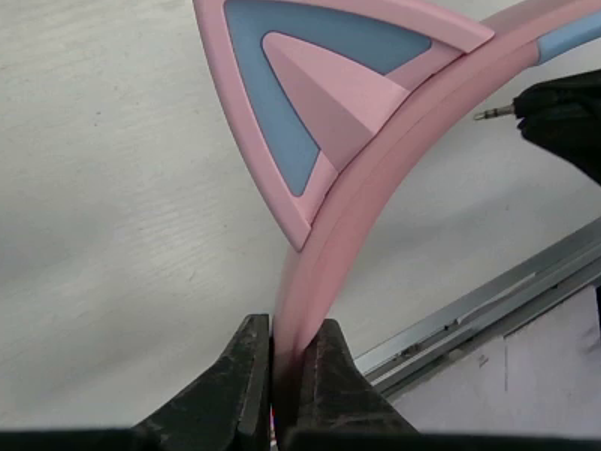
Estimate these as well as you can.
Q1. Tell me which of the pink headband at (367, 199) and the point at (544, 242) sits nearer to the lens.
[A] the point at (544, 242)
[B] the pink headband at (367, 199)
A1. [B] the pink headband at (367, 199)

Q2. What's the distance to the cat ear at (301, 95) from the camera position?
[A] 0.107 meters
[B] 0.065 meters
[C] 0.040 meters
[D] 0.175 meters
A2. [A] 0.107 meters

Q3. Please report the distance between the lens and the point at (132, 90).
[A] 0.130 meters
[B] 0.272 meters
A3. [B] 0.272 meters

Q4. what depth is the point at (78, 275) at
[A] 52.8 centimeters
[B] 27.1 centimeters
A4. [B] 27.1 centimeters

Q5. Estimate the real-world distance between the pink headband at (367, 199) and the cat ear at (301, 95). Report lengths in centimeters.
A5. 2.3 centimeters

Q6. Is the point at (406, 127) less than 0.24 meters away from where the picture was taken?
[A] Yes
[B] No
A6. [A] Yes

